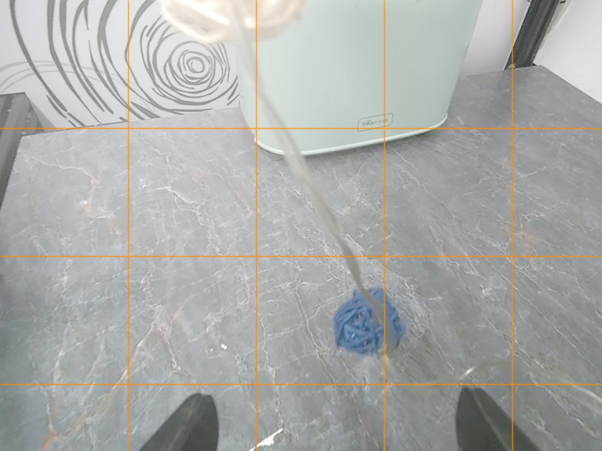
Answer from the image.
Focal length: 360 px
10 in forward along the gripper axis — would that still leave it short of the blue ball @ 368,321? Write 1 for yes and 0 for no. 0
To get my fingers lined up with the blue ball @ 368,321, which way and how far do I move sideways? 0.8 in to the right
